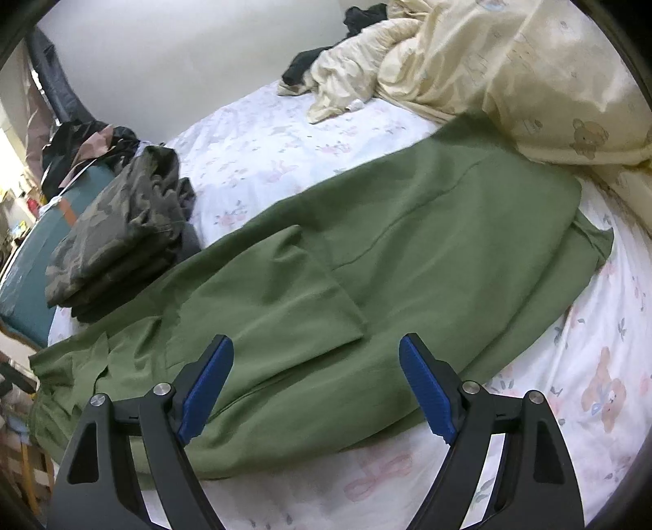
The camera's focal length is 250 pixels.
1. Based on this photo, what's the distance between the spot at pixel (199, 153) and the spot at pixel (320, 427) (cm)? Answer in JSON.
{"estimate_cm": 70.3}
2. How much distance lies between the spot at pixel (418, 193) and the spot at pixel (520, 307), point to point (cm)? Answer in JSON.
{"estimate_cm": 15.3}
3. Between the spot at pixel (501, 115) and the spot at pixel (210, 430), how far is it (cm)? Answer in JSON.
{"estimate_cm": 48.0}
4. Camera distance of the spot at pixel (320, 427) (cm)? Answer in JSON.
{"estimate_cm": 13.6}
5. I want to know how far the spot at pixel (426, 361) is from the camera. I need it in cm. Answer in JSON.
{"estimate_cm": 8.5}
